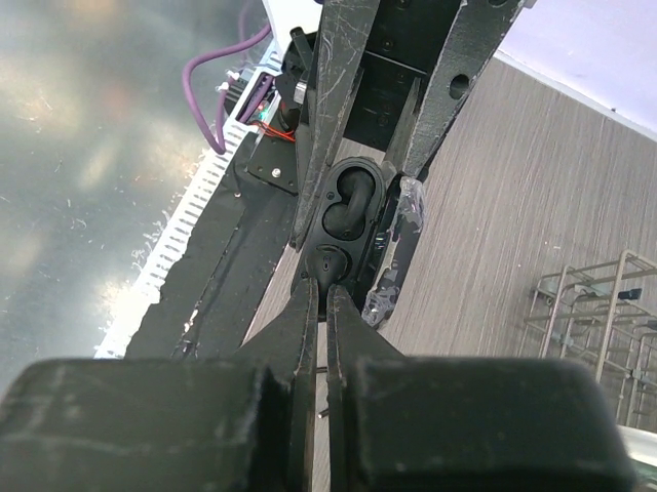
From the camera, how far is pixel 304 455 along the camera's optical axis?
0.221ft

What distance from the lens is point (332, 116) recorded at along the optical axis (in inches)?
6.24

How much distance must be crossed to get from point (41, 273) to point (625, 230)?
0.739 metres

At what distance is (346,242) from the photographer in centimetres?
15.4

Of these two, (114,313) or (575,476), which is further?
(114,313)

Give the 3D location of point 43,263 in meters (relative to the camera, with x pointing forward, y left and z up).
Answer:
(0.412, 0.297, -0.019)

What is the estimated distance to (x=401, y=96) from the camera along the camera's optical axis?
0.623ft

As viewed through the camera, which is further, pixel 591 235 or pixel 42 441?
pixel 591 235

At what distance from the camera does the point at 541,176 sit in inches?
21.98

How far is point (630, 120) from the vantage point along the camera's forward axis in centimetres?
67.4

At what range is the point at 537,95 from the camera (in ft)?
1.939

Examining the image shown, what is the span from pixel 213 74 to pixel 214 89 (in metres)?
0.021

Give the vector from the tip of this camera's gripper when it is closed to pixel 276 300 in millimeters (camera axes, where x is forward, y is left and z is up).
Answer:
(300, 57, -44)

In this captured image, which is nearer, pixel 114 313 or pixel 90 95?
pixel 114 313

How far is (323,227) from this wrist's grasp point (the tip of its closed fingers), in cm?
2.6

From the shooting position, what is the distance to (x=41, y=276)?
0.409 m

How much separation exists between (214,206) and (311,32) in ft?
0.693

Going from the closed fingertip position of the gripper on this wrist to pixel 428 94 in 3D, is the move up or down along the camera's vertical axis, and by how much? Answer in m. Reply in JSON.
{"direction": "up", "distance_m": 0.077}

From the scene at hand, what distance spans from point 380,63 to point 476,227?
384 millimetres

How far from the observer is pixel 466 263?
0.504 metres

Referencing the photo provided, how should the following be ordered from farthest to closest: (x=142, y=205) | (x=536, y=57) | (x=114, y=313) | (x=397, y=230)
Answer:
1. (x=536, y=57)
2. (x=142, y=205)
3. (x=114, y=313)
4. (x=397, y=230)

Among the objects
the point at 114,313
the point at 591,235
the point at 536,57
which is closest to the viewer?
the point at 114,313

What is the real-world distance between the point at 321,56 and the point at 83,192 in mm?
388

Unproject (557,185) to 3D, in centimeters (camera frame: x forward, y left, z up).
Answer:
(56.1, -32.0, 8.5)

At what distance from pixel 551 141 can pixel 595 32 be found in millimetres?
175

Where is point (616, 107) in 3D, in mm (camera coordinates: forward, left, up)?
(674, -485, 235)

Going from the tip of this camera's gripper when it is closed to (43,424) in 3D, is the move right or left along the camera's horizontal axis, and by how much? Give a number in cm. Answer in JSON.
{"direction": "left", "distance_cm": 1.9}
